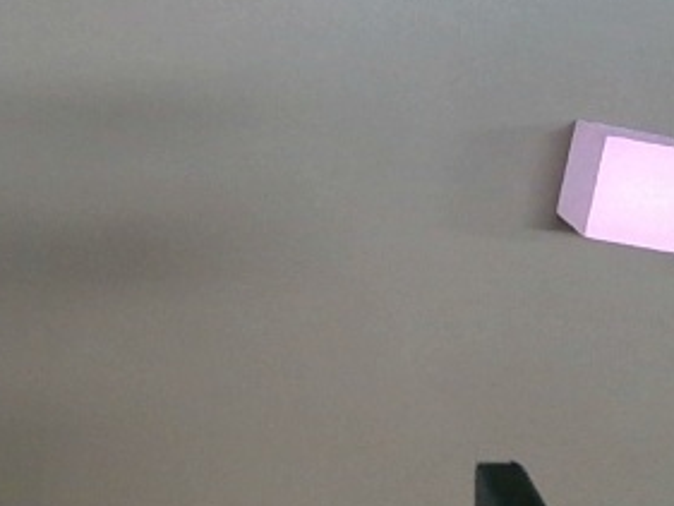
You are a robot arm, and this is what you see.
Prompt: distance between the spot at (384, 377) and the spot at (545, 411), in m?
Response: 0.111 meters.

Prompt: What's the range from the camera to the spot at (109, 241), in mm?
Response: 599 millimeters.

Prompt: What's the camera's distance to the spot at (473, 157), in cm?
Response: 59.6 centimeters.

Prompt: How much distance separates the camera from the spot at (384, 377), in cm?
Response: 63.6 centimeters.

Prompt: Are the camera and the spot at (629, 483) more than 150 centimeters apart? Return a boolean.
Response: False

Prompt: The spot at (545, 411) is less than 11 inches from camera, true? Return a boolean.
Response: False

